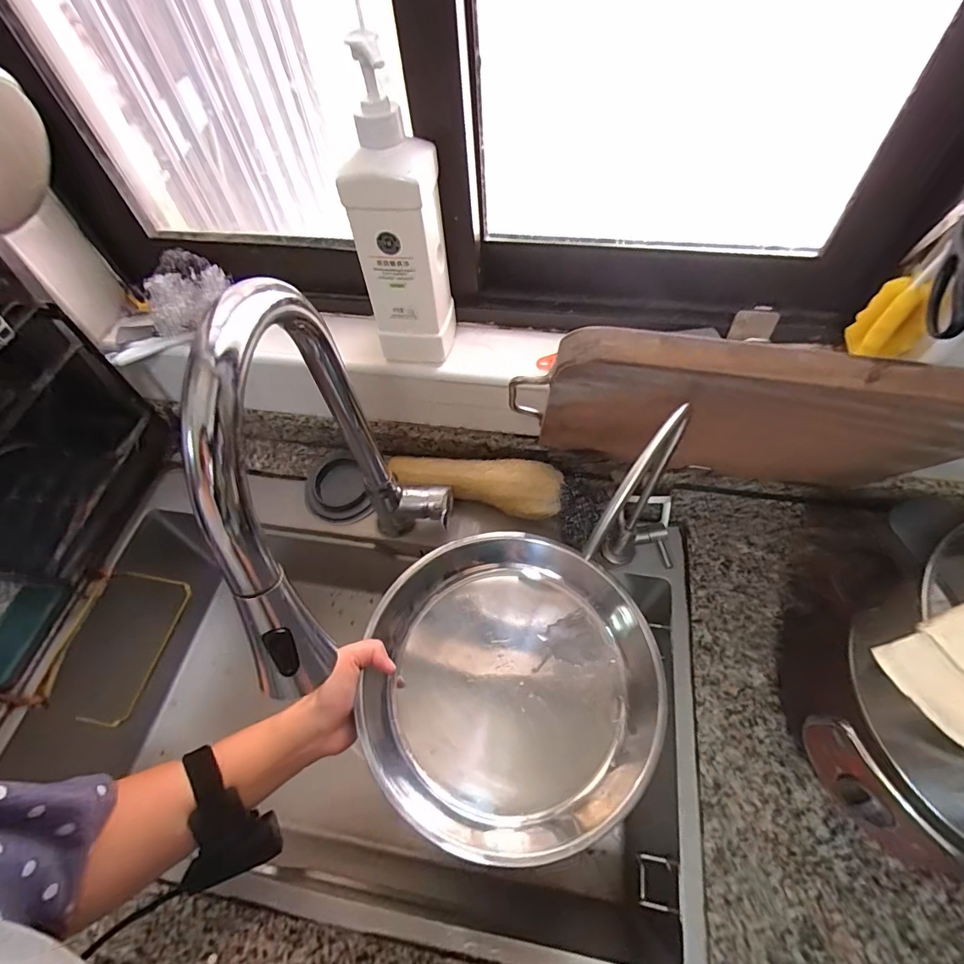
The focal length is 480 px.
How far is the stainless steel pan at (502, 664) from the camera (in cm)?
46.9
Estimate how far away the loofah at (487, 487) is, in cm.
60.8
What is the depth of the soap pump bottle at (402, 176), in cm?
48.0
